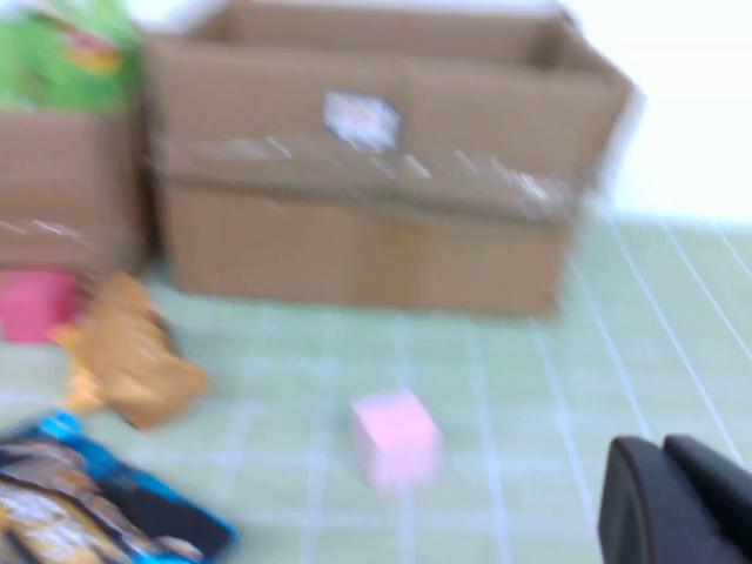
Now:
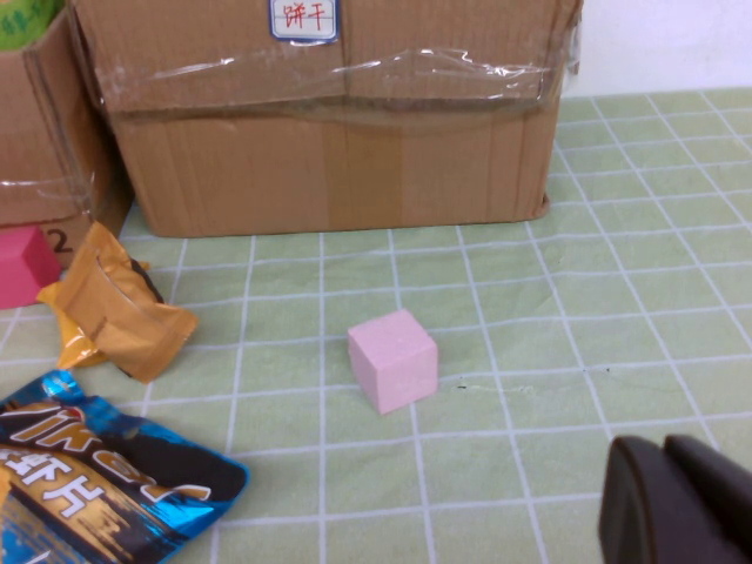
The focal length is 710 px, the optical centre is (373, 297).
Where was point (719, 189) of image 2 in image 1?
[723, 308]
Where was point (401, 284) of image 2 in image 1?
[408, 364]
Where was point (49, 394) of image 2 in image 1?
[52, 435]
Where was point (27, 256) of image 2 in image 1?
[50, 299]
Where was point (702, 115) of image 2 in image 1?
[710, 235]
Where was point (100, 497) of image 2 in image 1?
[88, 544]
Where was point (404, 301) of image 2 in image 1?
[409, 380]
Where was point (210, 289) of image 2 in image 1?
[221, 349]
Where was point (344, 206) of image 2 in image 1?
[360, 283]
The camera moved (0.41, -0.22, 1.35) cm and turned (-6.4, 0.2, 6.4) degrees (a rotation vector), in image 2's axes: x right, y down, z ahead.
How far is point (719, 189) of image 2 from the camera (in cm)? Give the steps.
In image 1: (723, 308)
Lens distortion: small
Corrected for the turn = (723, 308) rotated by (6.4, -0.2, -6.4) degrees = (717, 189)
Shift in x = 717 - 719 = -2 px, too small to triangulate
Depth: about 55.3 cm
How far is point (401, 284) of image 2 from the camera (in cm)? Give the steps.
In image 1: (408, 364)
Lens distortion: small
Corrected for the turn = (408, 364) rotated by (6.4, -0.2, -6.4) degrees = (408, 280)
Shift in x = 408 - 401 = 7 px, too small to triangulate
Depth: about 46.9 cm
